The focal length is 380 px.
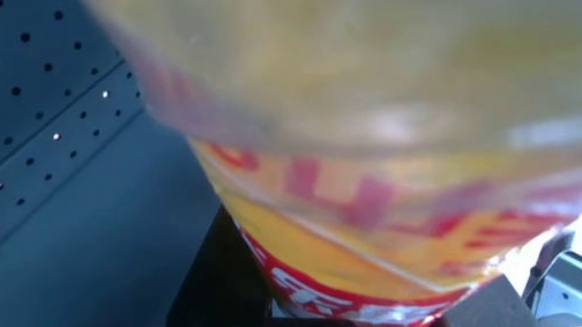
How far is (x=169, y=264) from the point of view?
0.280 metres

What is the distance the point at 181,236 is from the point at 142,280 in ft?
0.132

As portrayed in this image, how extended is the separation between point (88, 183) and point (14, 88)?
0.092 meters

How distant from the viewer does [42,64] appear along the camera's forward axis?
250 millimetres

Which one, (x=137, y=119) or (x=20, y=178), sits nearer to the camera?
(x=20, y=178)

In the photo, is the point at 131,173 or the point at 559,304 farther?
the point at 559,304

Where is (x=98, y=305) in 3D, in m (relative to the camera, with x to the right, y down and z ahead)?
(-0.132, 0.098, 0.263)

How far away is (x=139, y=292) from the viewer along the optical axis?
26.9 centimetres

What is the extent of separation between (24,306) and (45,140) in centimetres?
11.5

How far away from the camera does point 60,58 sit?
260 mm

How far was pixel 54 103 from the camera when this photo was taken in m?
0.270

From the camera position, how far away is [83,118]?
0.977 ft

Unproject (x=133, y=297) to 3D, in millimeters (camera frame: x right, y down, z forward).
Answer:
(-110, 94, 267)

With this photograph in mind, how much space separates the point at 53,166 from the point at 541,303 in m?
0.494

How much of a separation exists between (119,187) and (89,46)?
10.9 cm

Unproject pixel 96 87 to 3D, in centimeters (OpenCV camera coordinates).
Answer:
(-15.0, -5.9, 29.5)

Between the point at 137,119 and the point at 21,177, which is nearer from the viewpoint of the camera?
the point at 21,177

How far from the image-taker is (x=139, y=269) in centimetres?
27.7

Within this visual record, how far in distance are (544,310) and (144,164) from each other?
0.438m

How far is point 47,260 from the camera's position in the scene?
27.7cm

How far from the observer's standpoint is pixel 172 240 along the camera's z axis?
0.288 m
